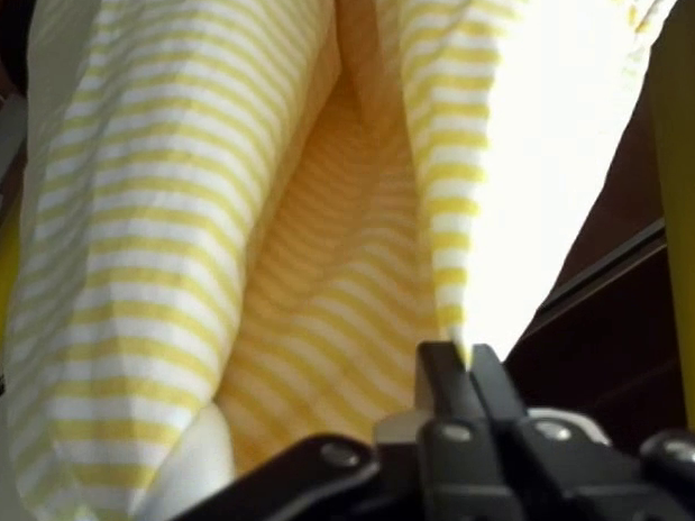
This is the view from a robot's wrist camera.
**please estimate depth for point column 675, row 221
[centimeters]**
68.8

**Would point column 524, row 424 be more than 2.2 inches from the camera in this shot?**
yep

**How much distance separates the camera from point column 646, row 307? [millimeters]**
1423

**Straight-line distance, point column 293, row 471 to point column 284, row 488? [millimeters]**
5

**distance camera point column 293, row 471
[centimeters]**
11.5

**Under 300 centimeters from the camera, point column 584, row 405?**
yep

